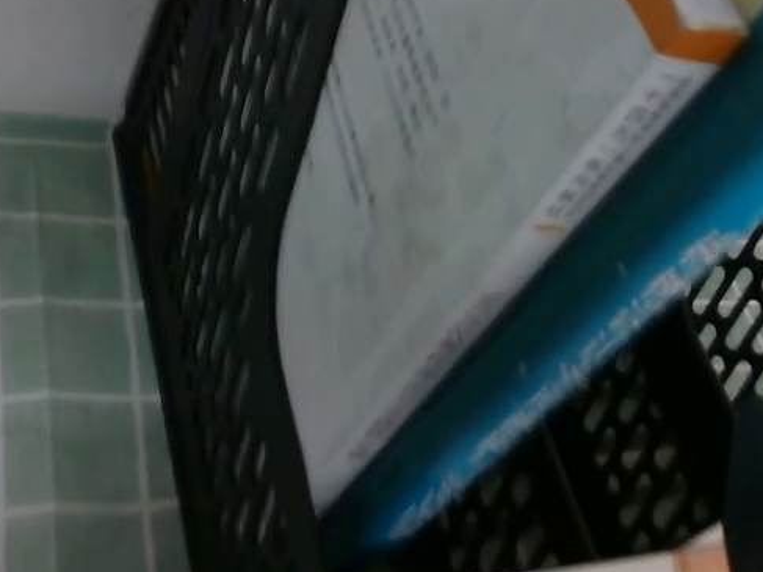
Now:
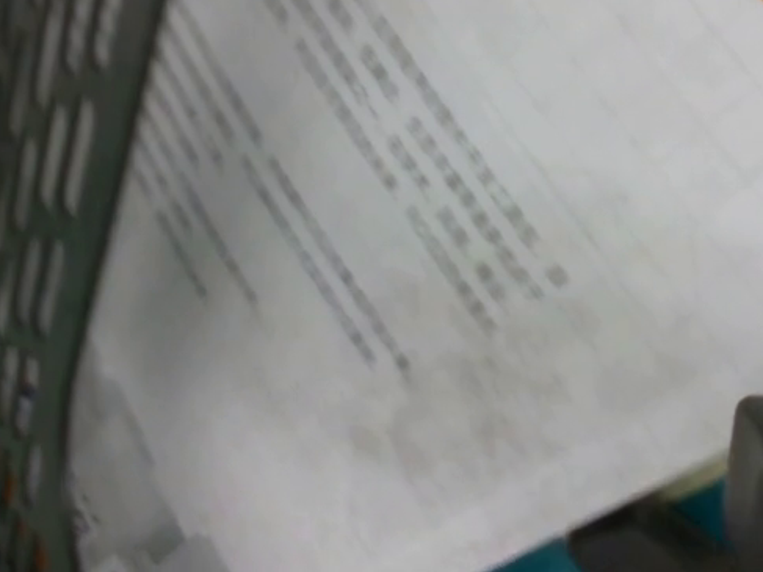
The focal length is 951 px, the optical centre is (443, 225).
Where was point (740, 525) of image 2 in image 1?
on the gripper
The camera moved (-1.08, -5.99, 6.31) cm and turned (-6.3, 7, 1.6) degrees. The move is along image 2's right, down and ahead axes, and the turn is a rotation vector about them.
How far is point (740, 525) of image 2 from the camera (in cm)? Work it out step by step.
Match in image 1: it moves with the camera, so can't triangulate
Depth by eye ≈ 11.2 cm
